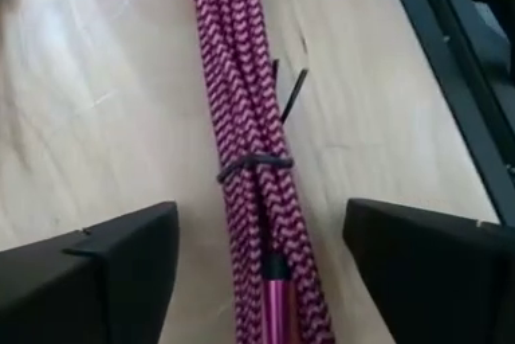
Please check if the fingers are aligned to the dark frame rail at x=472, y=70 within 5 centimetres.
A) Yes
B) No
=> B)
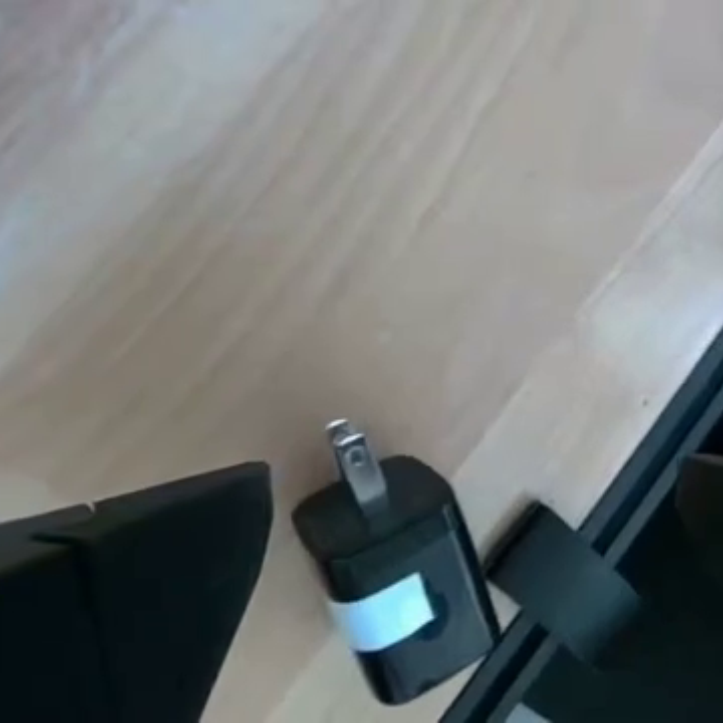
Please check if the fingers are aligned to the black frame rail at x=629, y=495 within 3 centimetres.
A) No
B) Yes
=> A)
